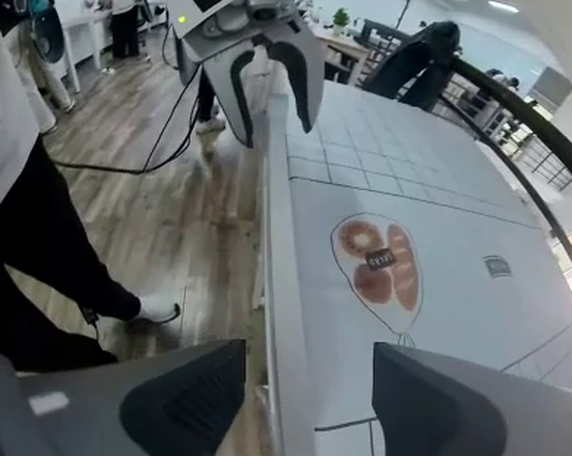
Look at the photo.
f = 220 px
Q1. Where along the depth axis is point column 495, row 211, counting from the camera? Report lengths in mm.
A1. 419 mm

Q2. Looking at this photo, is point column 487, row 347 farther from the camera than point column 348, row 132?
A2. no

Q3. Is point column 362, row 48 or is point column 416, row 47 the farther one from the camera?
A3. point column 362, row 48

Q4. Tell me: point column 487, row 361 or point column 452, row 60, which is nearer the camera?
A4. point column 487, row 361

